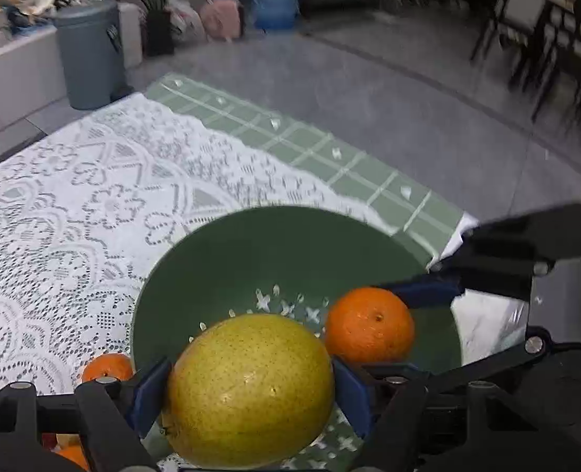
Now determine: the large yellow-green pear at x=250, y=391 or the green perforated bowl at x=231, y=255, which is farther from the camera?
The green perforated bowl.
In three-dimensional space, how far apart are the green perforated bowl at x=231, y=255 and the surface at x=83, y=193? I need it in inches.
About 8.7 inches.
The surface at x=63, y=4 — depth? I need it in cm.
About 125.9 centimeters.
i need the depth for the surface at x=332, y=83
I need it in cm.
About 164.7 centimeters.
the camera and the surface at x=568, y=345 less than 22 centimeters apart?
Yes.
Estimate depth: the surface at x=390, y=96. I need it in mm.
About 1639 millimeters.
